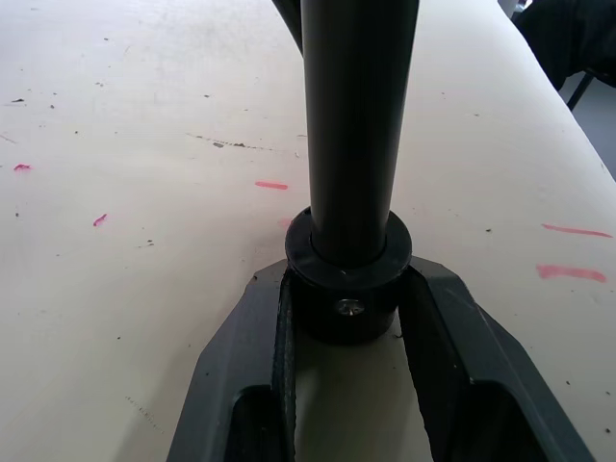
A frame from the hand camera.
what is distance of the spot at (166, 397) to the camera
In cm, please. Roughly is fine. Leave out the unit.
9

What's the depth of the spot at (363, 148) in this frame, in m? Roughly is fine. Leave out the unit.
0.06

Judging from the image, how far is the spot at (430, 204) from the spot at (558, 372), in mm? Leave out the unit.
63

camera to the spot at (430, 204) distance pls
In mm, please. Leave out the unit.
135

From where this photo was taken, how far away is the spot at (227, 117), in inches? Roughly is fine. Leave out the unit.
7

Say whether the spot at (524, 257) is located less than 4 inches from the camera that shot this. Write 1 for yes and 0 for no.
0

